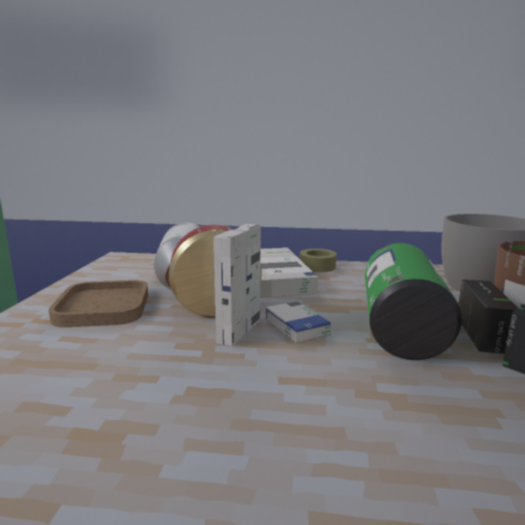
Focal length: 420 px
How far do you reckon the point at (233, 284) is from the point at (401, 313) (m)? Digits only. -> 0.129
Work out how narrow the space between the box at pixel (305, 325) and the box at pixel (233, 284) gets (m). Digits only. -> 0.007
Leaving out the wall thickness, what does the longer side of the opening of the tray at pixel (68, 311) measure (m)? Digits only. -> 0.082
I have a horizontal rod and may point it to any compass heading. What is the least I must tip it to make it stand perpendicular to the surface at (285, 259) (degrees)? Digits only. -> 90
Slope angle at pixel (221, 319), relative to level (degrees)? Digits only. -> 90
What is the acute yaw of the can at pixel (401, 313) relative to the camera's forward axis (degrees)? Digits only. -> 11
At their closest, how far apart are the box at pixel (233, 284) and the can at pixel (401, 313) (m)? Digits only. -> 0.095
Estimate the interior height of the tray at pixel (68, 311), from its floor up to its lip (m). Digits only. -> 0.008
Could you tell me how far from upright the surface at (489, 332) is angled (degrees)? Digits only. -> 0
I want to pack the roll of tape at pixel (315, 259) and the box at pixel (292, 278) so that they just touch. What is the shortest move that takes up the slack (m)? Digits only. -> 0.010
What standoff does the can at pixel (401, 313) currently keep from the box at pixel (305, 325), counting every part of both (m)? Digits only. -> 0.033
